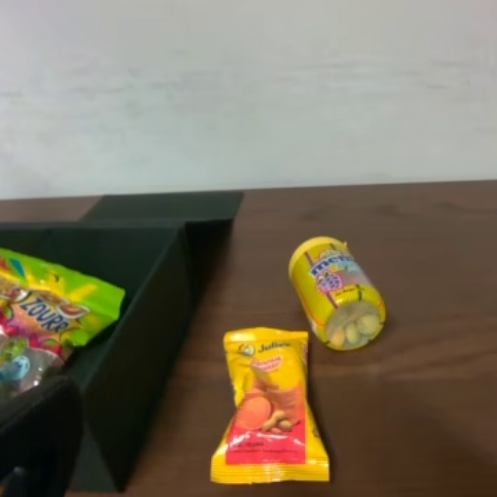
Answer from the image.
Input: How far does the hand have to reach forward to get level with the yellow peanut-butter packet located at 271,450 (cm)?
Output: 10.7 cm
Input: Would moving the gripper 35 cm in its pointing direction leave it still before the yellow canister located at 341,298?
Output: no
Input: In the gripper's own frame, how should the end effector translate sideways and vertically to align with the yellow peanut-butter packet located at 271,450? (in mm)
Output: 11 mm to the left / 136 mm down
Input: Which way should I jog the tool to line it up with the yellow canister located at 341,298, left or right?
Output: right
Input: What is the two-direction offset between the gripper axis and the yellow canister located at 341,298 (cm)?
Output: 3.4 cm to the right / 9.1 cm down
